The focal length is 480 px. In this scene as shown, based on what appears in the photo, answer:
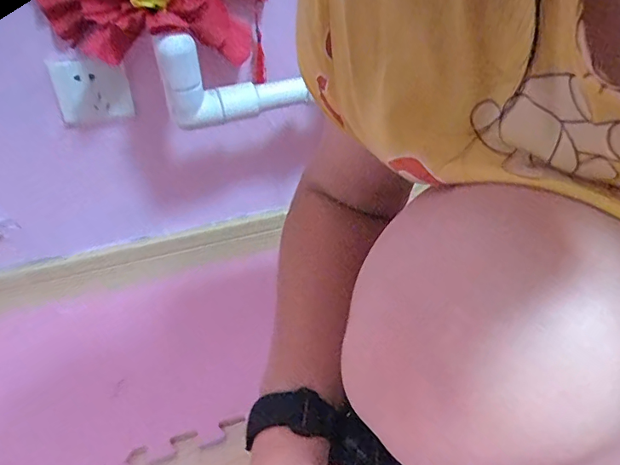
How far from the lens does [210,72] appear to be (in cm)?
52.8

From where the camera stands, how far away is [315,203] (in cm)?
38.3

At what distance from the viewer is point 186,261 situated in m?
0.78

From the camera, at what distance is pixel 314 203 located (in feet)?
1.26

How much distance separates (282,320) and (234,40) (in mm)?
344

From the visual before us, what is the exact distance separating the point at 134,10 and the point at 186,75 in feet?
0.25

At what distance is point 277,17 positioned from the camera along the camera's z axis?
22.69 inches

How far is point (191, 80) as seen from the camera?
1.640 feet

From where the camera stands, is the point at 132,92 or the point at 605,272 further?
the point at 132,92

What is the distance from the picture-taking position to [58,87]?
1.588ft

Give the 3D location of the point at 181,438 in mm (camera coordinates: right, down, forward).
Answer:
(-150, 241, 568)

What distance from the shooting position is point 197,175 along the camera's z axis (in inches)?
28.15

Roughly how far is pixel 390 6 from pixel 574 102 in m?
0.09

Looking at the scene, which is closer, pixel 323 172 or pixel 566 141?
pixel 566 141

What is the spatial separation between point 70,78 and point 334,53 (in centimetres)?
38.1

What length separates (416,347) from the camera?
185mm

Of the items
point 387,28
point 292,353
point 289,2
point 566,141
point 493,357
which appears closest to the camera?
point 493,357

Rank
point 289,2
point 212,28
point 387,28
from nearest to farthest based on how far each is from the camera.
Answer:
point 387,28 → point 212,28 → point 289,2

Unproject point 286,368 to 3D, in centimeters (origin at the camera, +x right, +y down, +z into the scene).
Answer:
(-1.8, 10.3, 36.6)

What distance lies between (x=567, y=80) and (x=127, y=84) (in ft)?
1.63

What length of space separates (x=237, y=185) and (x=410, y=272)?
60.5 centimetres

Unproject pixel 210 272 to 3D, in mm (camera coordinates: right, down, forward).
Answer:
(-159, 63, 776)
